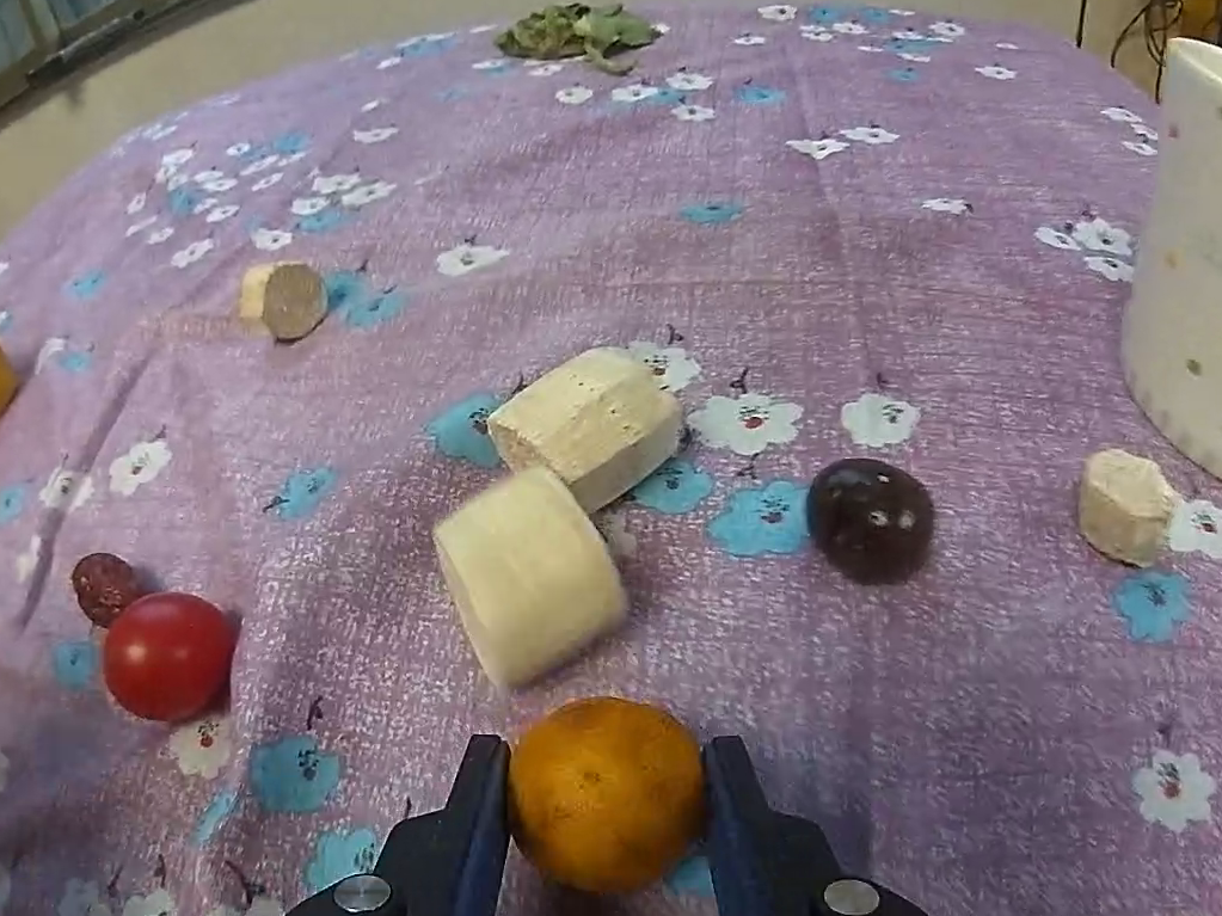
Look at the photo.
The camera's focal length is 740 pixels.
Input: Starting from the centre of the picture, which direction leads toward the tomato at (169,645), right or left?
Output: left
Input: If you cut the photo vertically between the orange at (606,780) and the tomato at (169,645), would the tomato at (169,645) be on the left-hand piece?
Output: yes
Input: If the orange at (606,780)'s image x-coordinate (increasing rightward) were mistakenly reported using the dark round fruit at (872,516)'s, would the value be too small or too large?
Output: too large
Input: Would a gripper entering from the right border of the photo reach the purple cloth at (818,300) sooner than one entering from the left border?
Output: yes
